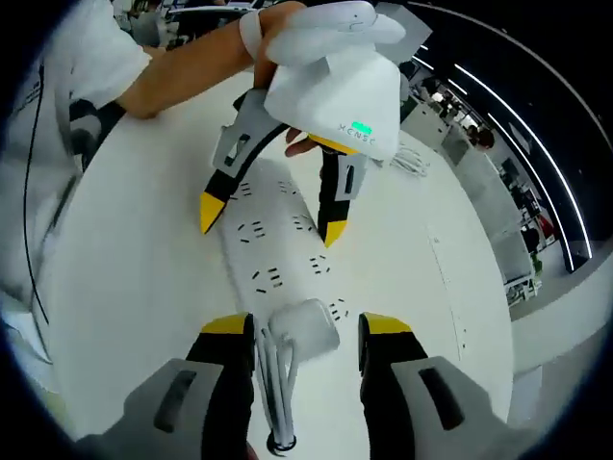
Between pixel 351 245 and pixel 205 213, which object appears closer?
pixel 205 213

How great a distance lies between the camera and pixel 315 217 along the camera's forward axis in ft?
0.826

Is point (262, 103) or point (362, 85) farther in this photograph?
point (262, 103)

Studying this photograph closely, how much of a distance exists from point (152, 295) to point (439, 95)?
527.2 centimetres

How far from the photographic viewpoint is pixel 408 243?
31.0cm

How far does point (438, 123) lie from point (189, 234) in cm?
297.4

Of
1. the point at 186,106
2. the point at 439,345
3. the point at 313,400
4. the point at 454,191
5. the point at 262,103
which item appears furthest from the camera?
the point at 454,191

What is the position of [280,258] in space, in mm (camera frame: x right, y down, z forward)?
(-23, 25, 177)

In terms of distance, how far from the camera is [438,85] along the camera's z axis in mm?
2975

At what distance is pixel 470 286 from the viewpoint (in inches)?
13.97

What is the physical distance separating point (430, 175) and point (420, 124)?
2.467m

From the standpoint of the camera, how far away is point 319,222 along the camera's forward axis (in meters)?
0.200

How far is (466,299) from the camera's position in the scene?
32.2 cm

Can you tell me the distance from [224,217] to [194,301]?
0.086m

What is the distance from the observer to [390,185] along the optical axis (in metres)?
0.377

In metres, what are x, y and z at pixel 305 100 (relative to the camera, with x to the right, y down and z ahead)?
(0.000, -0.053, 0.071)

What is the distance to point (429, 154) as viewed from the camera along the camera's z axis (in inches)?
27.22
